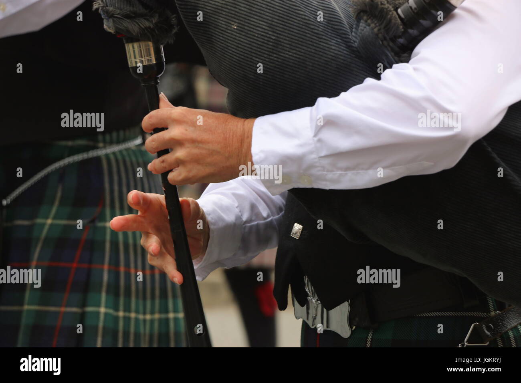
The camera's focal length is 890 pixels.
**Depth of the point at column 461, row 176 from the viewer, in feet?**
Around 3.3 ft.

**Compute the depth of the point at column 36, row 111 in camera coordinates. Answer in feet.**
Around 4.2 ft.

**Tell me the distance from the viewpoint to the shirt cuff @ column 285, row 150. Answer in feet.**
Around 3.2 ft.

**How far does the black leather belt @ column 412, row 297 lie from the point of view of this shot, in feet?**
Around 3.7 ft.

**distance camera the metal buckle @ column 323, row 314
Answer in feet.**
Around 4.0 ft.

